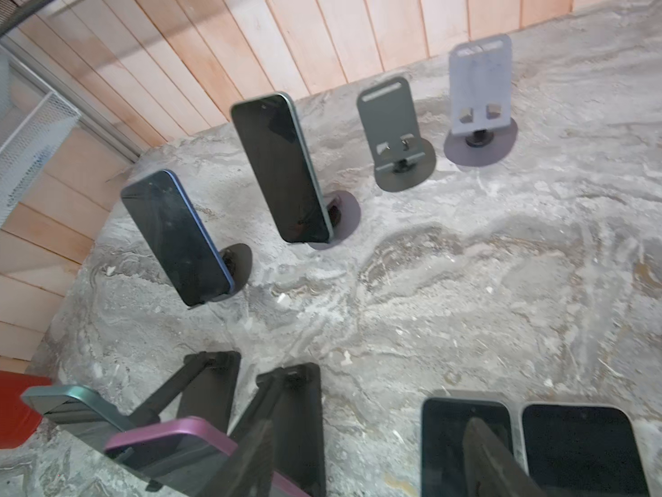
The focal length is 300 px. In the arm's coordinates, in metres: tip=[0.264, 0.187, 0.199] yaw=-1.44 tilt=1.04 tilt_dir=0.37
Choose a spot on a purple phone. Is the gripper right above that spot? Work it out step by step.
Purple phone: pixel (177, 452)
Where the gripper would land: (454, 450)
Gap right in the picture ≈ -0.146 m
Gap up in the picture ≈ -0.004 m
Picture right, in the arm's axes = (cos(yaw), sin(yaw)) = (cos(-1.44), sin(-1.44)) = (0.130, -0.991)
Picture up, in the arm's axes = (-sin(yaw), cos(yaw)) = (0.991, 0.130)
Move = gap right × picture right + gap up × picture up = -0.146 × (0.130, -0.991) + (-0.004) × (0.991, 0.130) = (-0.023, 0.144) m
Goal = tip + move = (0.264, 0.187) + (-0.023, 0.144) = (0.241, 0.331) m
Distance to move = √((-0.023)² + 0.144²) = 0.146 m
Lined up (within 0.02 m)? 0.146 ≥ 0.02, so no
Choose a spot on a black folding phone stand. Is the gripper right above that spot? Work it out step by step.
Black folding phone stand: pixel (402, 152)
Where the gripper would land: (454, 450)
Gap right in the picture ≈ -0.017 m
Gap up in the picture ≈ 0.276 m
Picture right, in the arm's axes = (cos(yaw), sin(yaw)) = (cos(-1.44), sin(-1.44)) = (0.130, -0.991)
Picture up, in the arm's axes = (-sin(yaw), cos(yaw)) = (0.991, 0.130)
Move = gap right × picture right + gap up × picture up = -0.017 × (0.130, -0.991) + 0.276 × (0.991, 0.130) = (0.271, 0.053) m
Goal = tip + move = (0.264, 0.187) + (0.271, 0.053) = (0.535, 0.240) m
Distance to move = √(0.271² + 0.053²) = 0.276 m
Lined up (within 0.02 m)? 0.276 ≥ 0.02, so no
